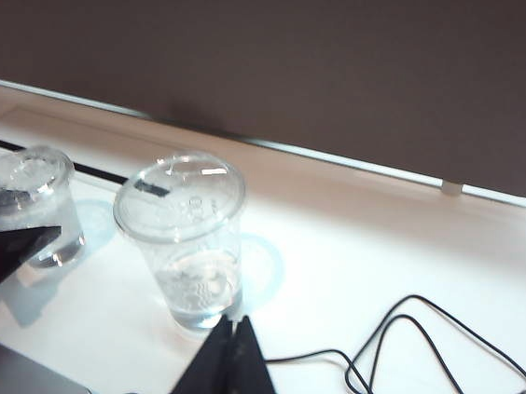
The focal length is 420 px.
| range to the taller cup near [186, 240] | 0.283 m |
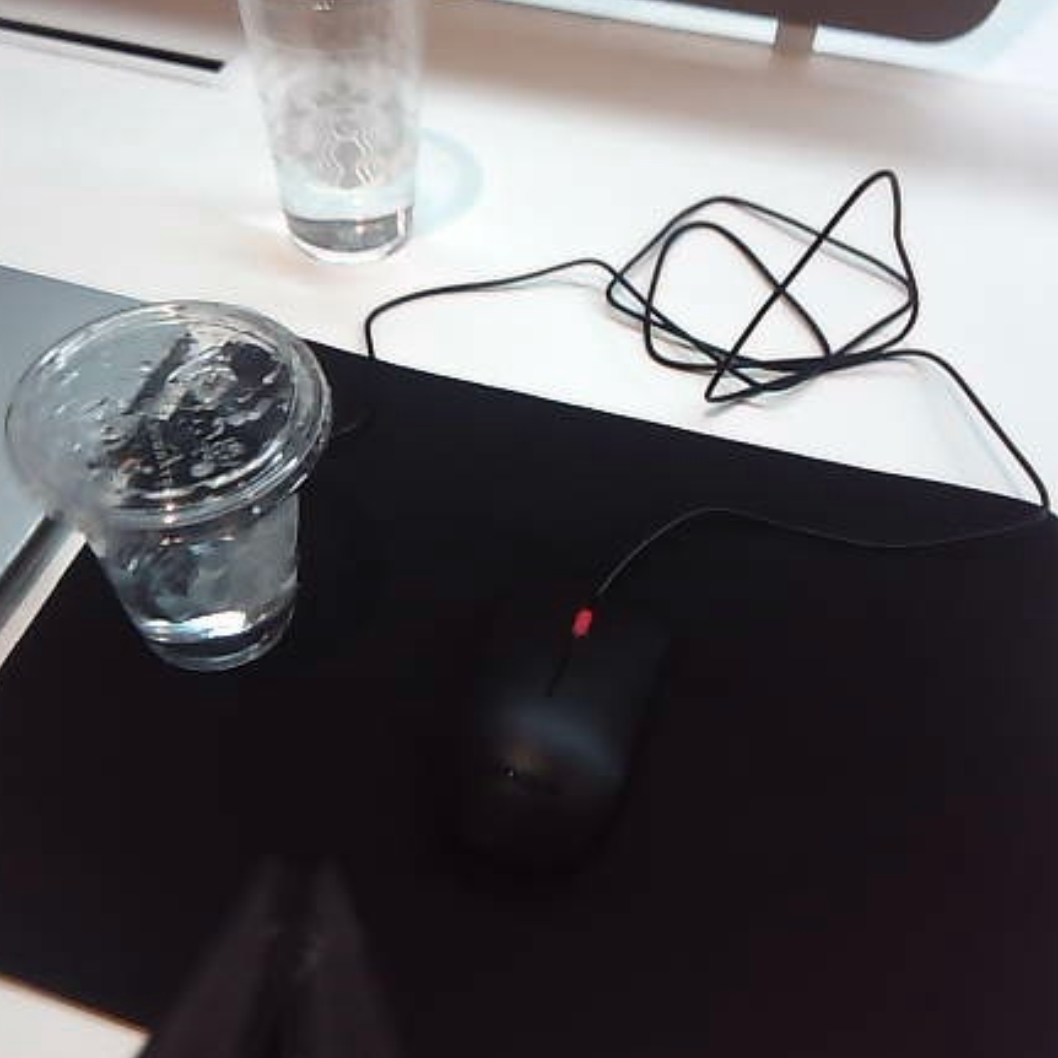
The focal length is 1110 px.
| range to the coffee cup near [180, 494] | 0.317 m |
